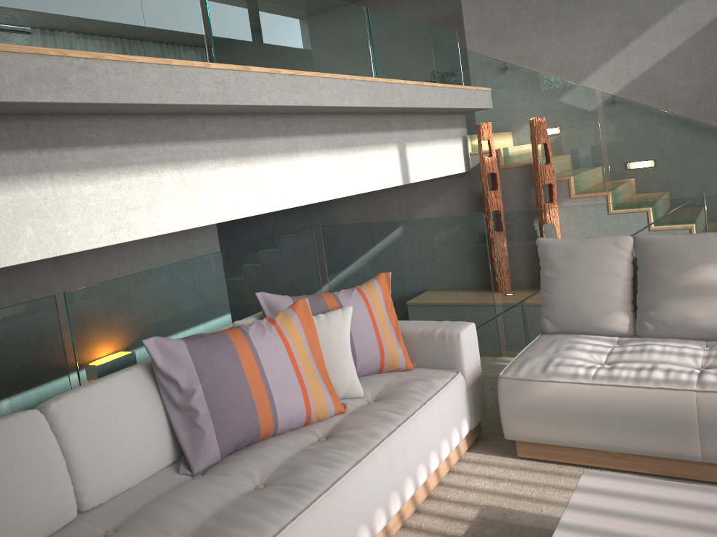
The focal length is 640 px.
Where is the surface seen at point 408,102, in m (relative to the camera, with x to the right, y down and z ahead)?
(0.36, -1.22, 4.59)

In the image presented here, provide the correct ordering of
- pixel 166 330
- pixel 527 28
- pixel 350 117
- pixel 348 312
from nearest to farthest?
pixel 348 312, pixel 166 330, pixel 350 117, pixel 527 28

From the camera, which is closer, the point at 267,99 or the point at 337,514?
the point at 337,514

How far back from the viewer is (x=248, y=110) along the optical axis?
132 inches

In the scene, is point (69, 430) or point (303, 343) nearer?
point (69, 430)

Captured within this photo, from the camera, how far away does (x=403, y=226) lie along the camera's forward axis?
14.9ft

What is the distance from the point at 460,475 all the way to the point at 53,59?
2.35 metres

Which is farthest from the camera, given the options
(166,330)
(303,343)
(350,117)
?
(350,117)

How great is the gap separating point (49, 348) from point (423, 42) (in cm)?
377

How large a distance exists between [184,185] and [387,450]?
1.65 metres

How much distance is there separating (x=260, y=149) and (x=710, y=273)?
2404mm

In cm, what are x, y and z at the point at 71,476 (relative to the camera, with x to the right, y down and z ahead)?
(-93, 68, 214)

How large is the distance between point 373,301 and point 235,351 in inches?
32.9

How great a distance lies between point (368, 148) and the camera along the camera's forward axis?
4.67 m

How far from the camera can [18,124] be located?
2459mm

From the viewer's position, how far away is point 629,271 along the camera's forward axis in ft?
10.4

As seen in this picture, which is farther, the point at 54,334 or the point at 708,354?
the point at 54,334

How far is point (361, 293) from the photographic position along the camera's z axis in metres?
3.09

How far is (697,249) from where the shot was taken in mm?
2981

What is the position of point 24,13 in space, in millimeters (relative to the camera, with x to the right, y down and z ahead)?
(-1286, -981, 2389)

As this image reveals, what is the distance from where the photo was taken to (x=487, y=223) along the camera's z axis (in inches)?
242

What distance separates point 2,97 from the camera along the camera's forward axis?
6.94 feet

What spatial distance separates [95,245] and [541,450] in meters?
2.13
